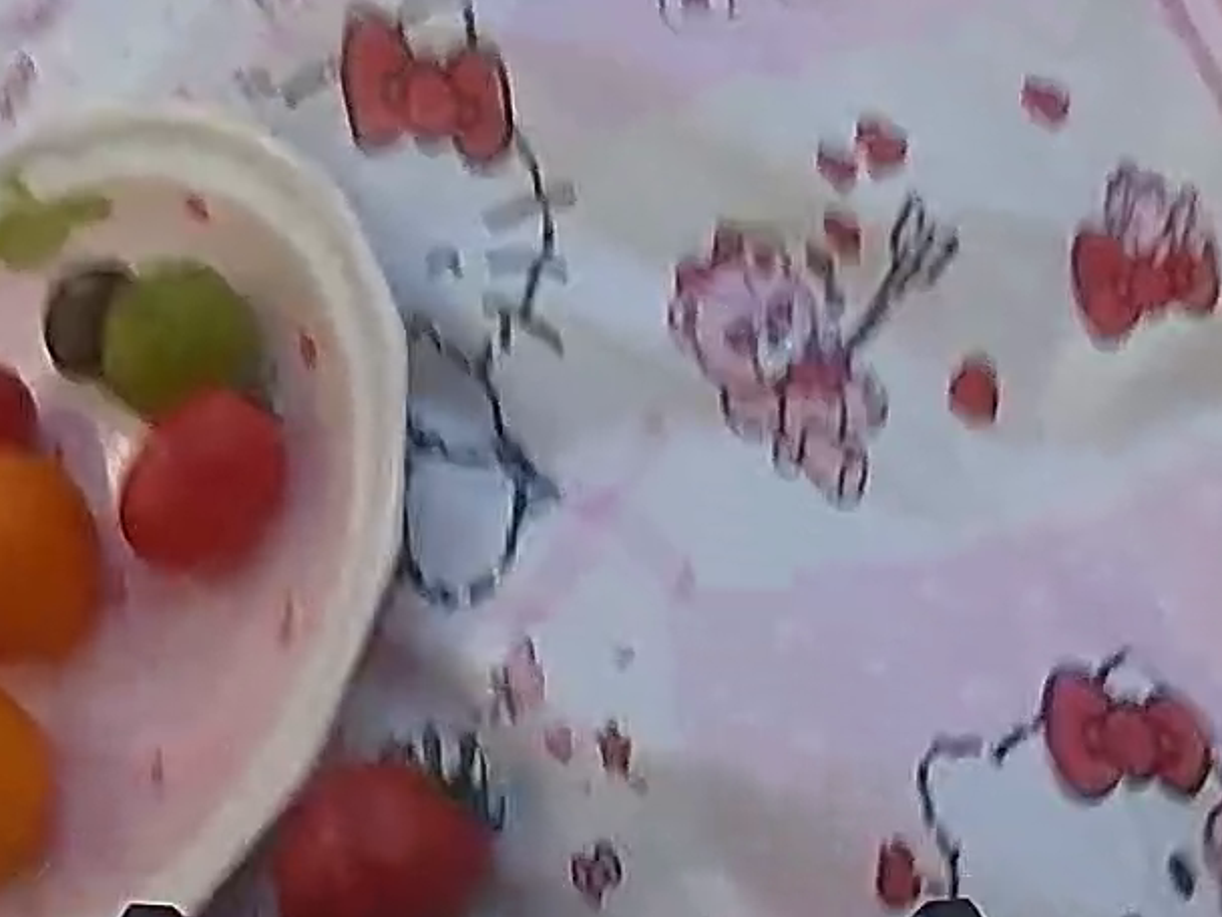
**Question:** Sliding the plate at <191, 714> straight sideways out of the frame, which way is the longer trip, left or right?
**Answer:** right

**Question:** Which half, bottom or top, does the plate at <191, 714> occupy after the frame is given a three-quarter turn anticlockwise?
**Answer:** top

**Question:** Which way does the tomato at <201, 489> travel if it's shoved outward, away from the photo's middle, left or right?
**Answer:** left

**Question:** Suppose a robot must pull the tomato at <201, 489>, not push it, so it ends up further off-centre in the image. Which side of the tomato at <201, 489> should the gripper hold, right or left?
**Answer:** left

